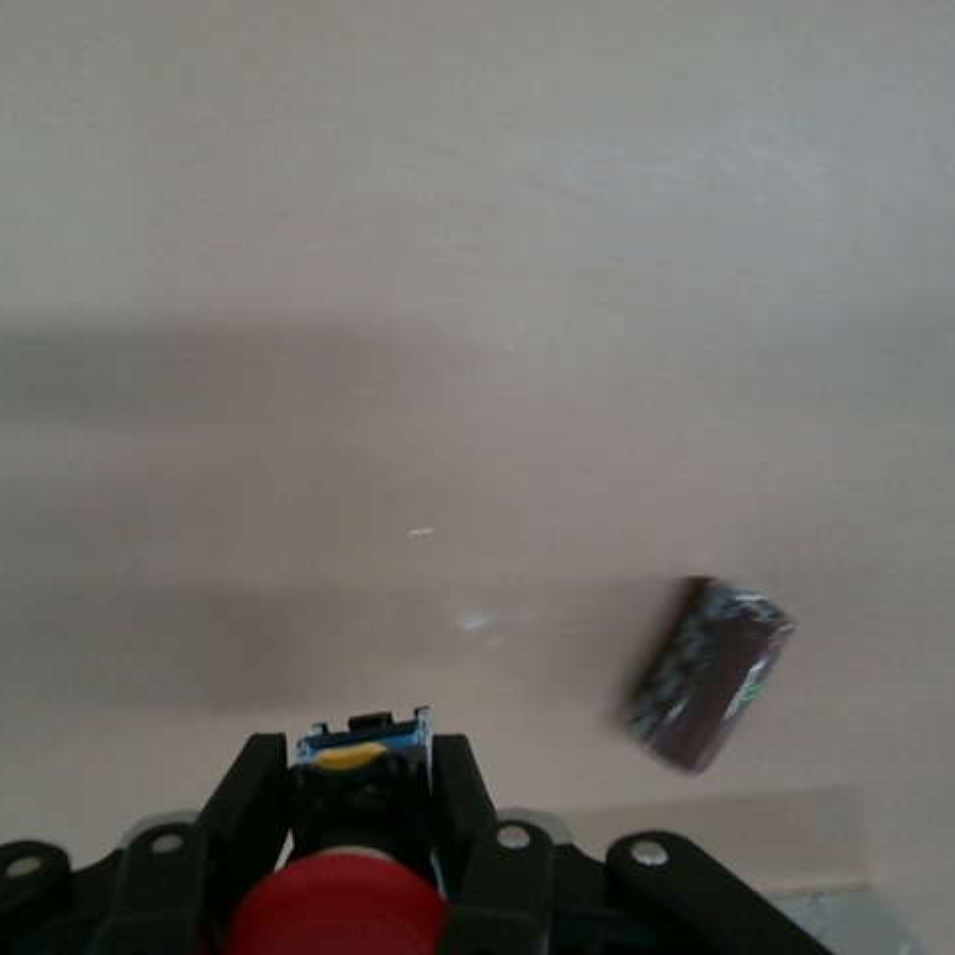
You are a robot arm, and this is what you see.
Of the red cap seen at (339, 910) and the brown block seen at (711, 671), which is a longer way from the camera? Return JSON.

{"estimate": "brown block"}

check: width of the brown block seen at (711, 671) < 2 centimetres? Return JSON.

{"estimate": false}

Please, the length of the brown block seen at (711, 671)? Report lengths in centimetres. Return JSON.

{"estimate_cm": 6.5}

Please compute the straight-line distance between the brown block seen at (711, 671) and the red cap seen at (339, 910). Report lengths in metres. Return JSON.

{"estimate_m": 0.181}

